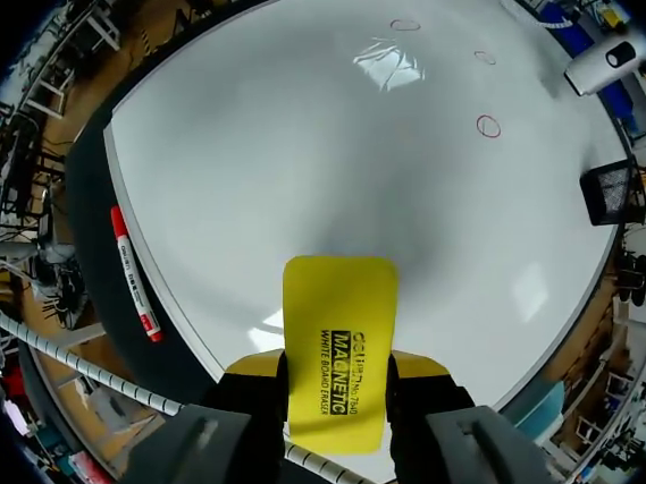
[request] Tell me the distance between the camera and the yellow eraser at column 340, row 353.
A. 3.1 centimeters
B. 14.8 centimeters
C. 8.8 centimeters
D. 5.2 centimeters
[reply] C.
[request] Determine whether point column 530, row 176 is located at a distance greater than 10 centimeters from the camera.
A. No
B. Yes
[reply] B.
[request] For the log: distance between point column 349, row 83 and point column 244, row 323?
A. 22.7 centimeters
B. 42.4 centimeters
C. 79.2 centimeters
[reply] A.
